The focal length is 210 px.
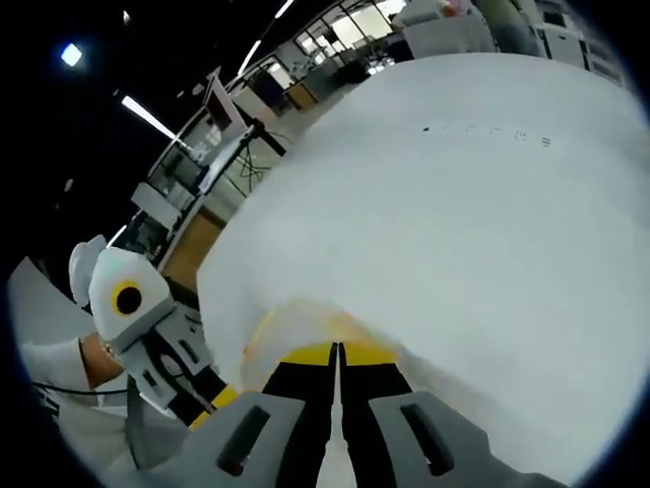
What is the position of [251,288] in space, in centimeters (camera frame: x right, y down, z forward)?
(-14.8, 7.5, 36.8)

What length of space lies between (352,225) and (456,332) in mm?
195

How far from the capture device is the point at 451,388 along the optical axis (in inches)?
5.03

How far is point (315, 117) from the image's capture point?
11.129 ft

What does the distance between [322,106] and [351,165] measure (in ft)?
13.861

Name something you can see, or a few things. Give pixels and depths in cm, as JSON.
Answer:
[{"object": "wide white table", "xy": [488, 224], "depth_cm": 18.0}, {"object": "blurred container", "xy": [305, 323], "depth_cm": 25.6}]

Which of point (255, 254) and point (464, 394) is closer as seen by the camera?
point (464, 394)

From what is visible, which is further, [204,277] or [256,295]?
[204,277]

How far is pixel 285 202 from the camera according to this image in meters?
0.461

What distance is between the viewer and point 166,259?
160.8cm

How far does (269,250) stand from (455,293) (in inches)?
12.76

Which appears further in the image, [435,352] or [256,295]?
[256,295]

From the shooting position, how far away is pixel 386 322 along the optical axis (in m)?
0.198

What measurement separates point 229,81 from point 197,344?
5.796 m

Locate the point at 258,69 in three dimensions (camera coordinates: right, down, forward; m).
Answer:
(-1.720, -4.123, 3.504)

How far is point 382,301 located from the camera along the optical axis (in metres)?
0.213

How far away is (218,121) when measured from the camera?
0.695 m

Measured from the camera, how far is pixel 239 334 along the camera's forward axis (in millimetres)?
321
